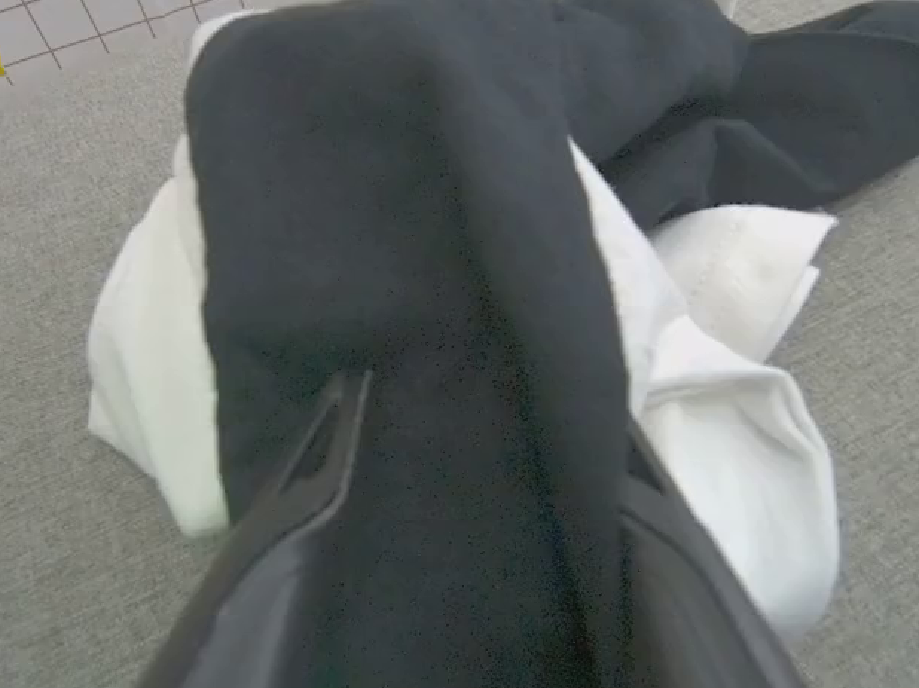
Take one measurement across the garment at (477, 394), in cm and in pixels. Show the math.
True span ≈ 13.9 cm
Edge pixels: (115, 269), (833, 517)
Span in the image = √((833 - 115)² + (517 - 269)²) = 760 px
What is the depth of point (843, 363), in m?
0.172
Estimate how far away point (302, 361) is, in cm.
10.1
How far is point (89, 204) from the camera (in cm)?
22.1
